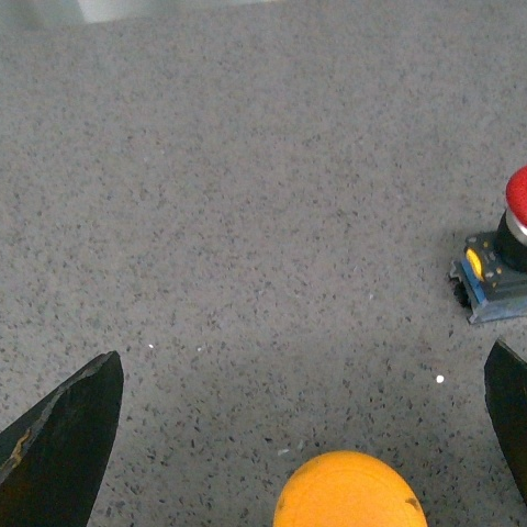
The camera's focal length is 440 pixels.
Question: Report fingertip-to-yellow cap seen at (339, 489) range. Report lengths in m. Just the number.
Answer: 0.032

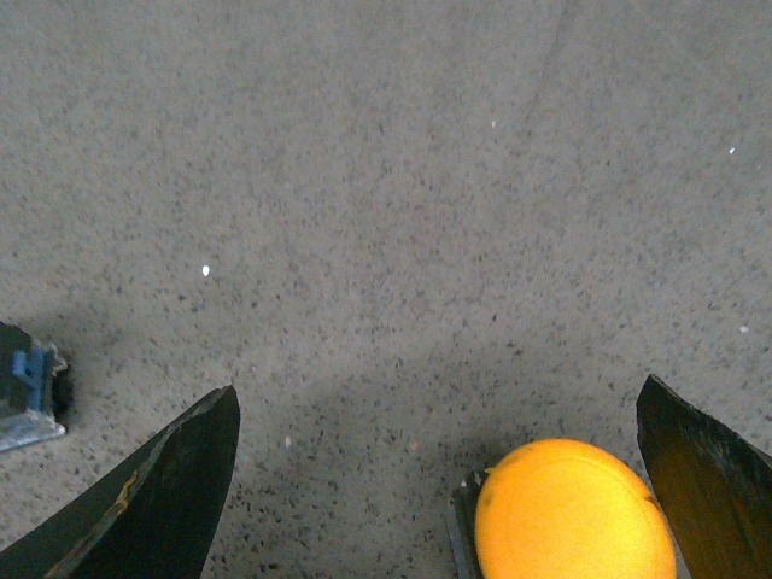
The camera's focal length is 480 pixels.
Question: Report fingertip-to-yellow cap range. Report lengths in m. Just the number.
Answer: 0.036

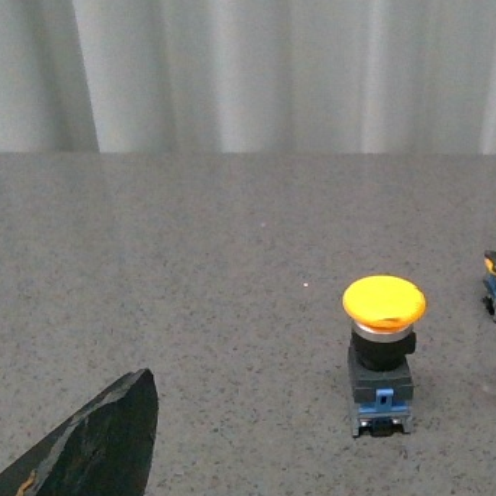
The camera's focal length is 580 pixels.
Question: Report fingertip-to-yellow cap range. Report lengths in m. Just the number.
Answer: 0.168

